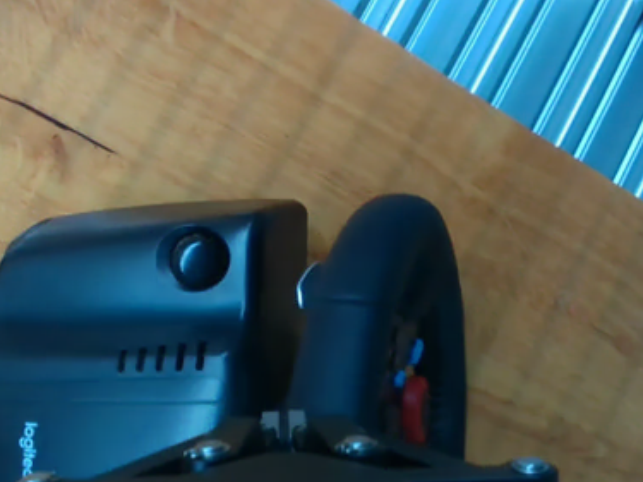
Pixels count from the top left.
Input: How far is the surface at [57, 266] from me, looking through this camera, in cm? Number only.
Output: 35.8
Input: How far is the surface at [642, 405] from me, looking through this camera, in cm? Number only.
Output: 61.8
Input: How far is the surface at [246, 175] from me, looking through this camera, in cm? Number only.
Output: 52.1
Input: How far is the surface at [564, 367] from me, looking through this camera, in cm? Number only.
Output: 59.7
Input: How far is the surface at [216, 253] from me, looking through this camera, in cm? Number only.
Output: 36.7
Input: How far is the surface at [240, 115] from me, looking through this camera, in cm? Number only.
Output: 52.0
